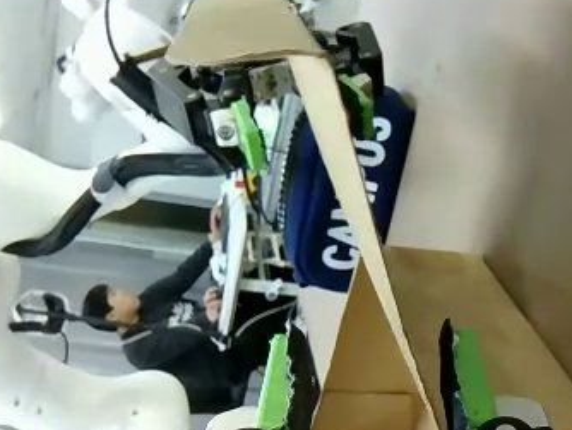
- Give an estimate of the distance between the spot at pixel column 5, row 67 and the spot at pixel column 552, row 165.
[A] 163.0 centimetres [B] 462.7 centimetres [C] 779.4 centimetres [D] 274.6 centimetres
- B
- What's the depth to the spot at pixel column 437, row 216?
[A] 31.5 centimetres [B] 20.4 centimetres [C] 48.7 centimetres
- C
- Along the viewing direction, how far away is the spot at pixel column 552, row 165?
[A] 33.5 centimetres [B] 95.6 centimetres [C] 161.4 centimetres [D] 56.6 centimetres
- A
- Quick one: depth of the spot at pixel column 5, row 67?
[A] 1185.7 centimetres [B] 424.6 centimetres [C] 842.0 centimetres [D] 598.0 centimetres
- B
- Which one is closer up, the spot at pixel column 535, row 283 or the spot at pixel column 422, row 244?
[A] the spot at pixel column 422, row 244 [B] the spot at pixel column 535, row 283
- B
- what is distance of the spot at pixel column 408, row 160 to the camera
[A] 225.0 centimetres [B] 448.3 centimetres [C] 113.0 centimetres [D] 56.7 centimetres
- D
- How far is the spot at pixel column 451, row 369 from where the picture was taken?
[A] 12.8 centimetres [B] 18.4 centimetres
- A
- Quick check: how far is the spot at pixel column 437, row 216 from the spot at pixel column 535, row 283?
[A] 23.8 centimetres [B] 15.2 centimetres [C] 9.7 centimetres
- B
